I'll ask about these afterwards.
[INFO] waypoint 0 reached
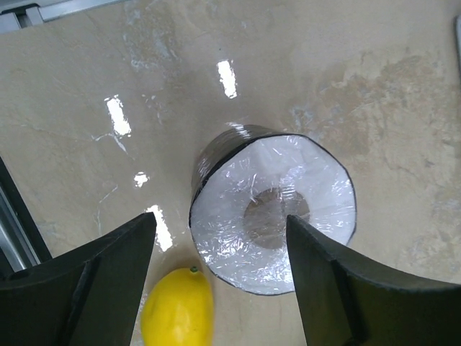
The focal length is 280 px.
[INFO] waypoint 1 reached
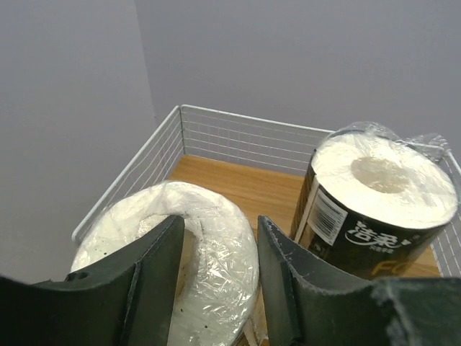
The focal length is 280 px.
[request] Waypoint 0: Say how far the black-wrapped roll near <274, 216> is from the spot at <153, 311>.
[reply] Just about 0.144 m.
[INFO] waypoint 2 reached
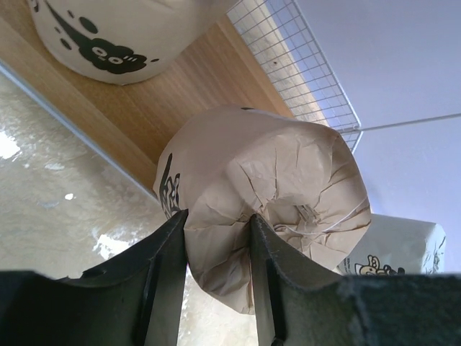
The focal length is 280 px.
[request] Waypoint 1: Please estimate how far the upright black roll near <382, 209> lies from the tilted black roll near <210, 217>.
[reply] roughly 0.106 m
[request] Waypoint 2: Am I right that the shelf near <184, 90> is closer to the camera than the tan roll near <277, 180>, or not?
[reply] no
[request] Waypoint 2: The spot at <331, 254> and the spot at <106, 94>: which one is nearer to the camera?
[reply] The spot at <331, 254> is nearer.
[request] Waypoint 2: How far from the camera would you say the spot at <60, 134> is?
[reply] 0.204 m.
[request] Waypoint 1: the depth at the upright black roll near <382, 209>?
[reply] About 0.170 m from the camera.
